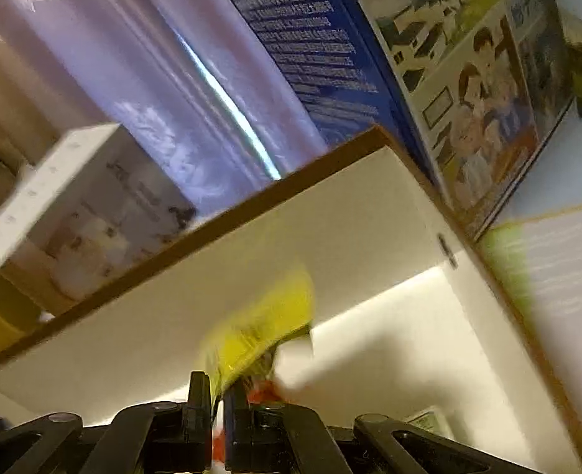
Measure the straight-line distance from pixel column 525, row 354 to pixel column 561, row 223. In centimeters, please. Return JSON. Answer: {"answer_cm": 17.6}
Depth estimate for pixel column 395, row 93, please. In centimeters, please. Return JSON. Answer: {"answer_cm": 21.1}
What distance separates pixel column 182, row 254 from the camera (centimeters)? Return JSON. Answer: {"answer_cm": 25.2}
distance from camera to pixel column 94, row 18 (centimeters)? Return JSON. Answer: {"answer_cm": 113.8}
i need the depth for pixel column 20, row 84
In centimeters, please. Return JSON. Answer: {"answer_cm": 129.2}
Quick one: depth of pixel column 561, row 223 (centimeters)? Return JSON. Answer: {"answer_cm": 27.3}
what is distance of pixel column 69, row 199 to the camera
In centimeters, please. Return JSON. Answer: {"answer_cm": 38.0}
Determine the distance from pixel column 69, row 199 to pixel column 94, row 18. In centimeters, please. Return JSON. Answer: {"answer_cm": 102.5}
